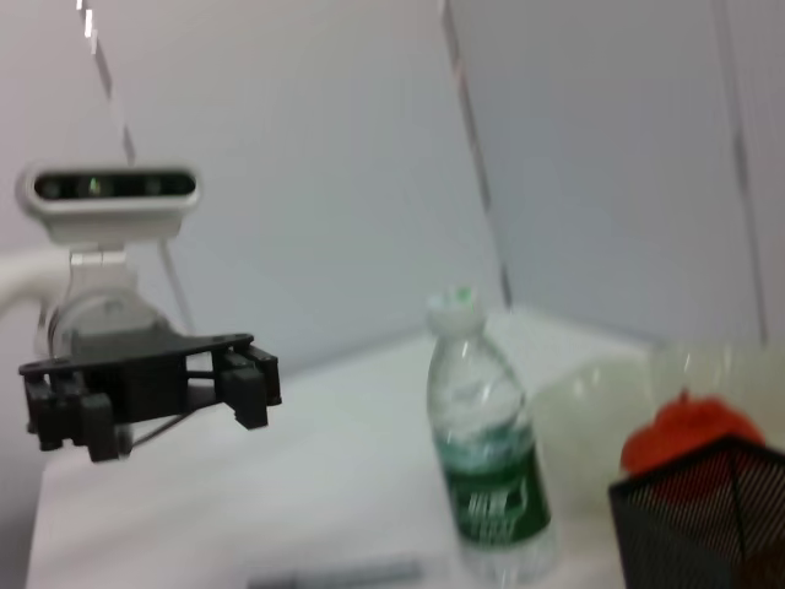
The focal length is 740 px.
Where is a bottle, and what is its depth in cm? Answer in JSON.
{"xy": [485, 480], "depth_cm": 41.9}
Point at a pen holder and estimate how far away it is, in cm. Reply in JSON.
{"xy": [712, 517], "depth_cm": 34.6}
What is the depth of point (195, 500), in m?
0.635
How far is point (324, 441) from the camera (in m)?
0.698
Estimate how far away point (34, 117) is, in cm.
78.0
